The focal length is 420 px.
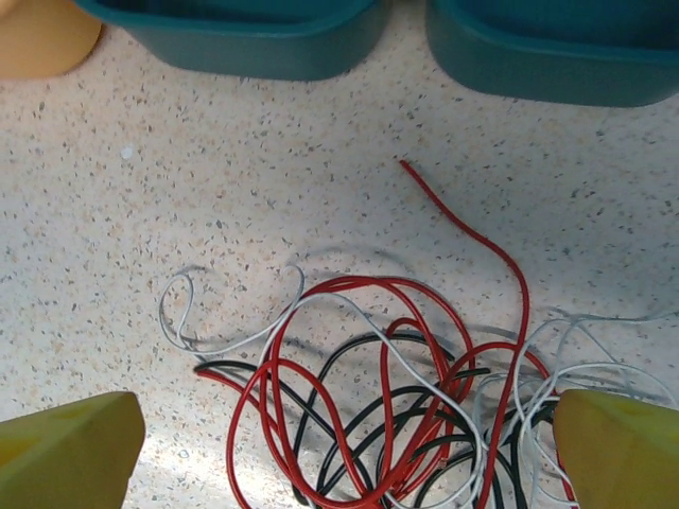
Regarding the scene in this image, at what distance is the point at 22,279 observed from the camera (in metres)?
0.241

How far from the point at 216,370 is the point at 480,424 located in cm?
14.1

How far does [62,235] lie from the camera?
24.1 cm

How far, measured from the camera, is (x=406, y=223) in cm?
22.6

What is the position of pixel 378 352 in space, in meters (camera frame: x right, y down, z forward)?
(0.020, 0.050, 0.221)

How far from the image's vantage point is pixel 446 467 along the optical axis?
8.25 inches

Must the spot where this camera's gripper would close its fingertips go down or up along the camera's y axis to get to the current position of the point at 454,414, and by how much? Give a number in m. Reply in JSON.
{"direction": "down", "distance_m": 0.041}

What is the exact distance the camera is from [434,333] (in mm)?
220

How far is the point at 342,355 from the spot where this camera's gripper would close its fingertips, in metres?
0.131

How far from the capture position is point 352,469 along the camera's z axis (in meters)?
0.187

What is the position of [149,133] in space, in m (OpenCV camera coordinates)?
(-0.113, -0.074, 0.243)

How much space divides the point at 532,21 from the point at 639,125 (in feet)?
0.267

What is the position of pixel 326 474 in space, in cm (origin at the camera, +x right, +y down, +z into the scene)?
(-0.7, 10.8, 20.6)

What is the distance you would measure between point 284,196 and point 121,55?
5.35 inches

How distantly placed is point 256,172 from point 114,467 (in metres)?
0.177

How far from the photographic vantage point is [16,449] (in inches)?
2.72

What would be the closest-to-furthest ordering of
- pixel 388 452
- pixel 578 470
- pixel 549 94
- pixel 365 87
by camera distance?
pixel 578 470, pixel 388 452, pixel 549 94, pixel 365 87

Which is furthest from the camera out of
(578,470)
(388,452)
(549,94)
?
(549,94)

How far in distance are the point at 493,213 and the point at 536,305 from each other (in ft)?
0.175

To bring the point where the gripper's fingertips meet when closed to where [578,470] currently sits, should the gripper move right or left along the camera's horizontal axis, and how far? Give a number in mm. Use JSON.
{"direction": "right", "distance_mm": 48}

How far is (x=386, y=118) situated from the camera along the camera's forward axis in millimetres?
233

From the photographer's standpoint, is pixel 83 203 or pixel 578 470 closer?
pixel 578 470

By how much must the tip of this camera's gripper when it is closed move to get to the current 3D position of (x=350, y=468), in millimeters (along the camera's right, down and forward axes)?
(3, 60, 95)

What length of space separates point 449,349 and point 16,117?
11.42 inches

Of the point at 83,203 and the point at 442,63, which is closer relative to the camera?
the point at 442,63

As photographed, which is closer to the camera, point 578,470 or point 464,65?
point 578,470

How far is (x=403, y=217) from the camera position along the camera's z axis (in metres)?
0.227
